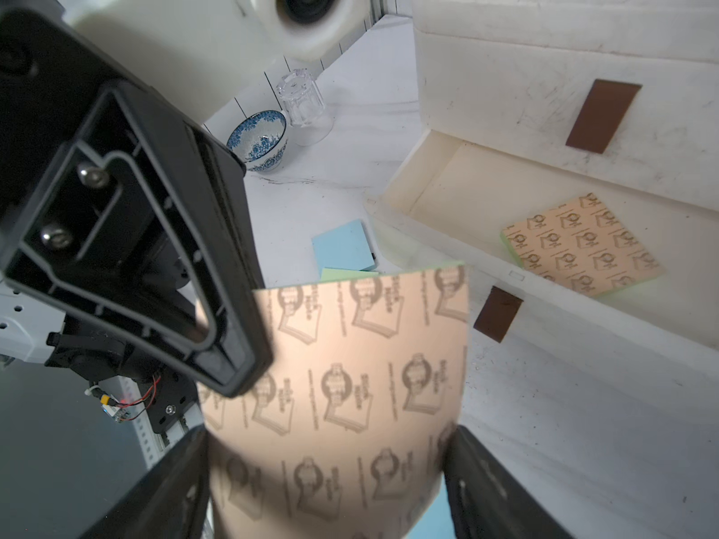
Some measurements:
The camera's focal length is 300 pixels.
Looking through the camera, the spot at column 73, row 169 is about 8 centimetres away.
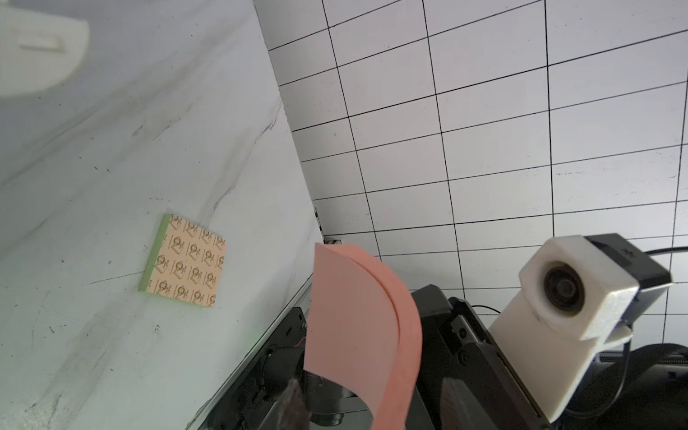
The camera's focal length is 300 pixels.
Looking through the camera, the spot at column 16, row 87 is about 24 centimetres away.
